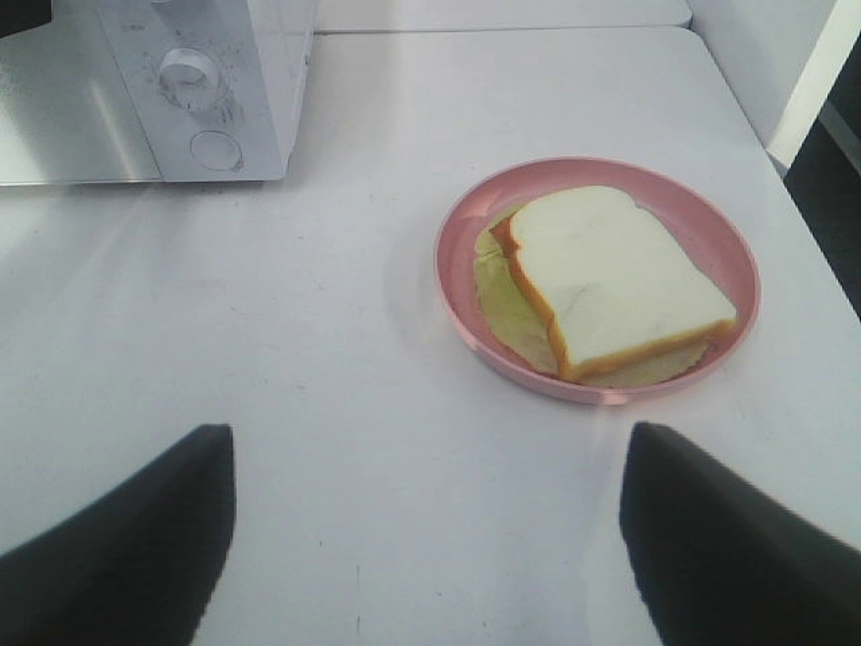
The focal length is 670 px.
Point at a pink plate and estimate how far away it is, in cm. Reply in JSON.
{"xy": [713, 242], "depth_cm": 46.7}
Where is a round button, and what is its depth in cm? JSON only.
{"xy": [217, 148], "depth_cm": 49.2}
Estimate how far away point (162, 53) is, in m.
0.43
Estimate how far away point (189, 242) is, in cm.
49.9
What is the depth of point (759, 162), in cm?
55.6
